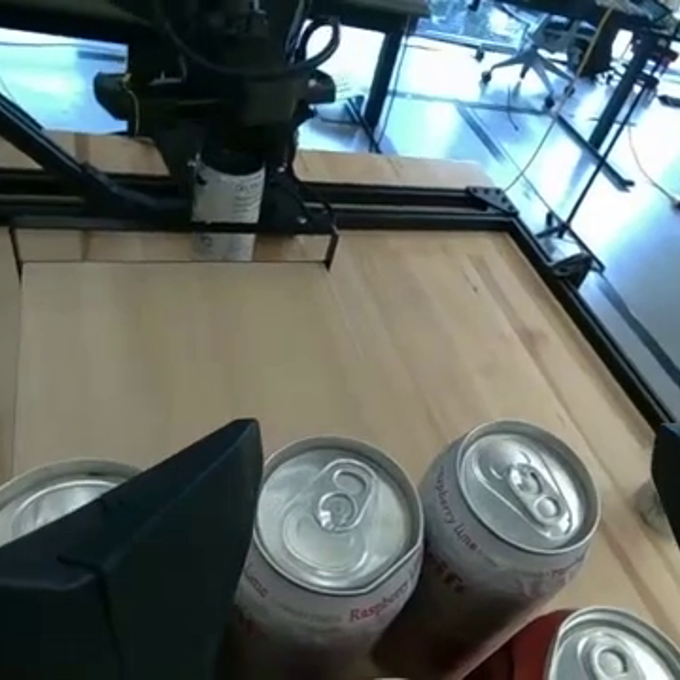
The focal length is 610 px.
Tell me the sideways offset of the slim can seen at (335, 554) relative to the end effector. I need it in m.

Roughly 0.034 m left for the slim can seen at (335, 554).

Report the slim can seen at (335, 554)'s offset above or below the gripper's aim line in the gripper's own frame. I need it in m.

The TCP, moving up or down in the gripper's frame to center on the slim can seen at (335, 554), needs to go 0.066 m down.

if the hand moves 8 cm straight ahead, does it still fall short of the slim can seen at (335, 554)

no

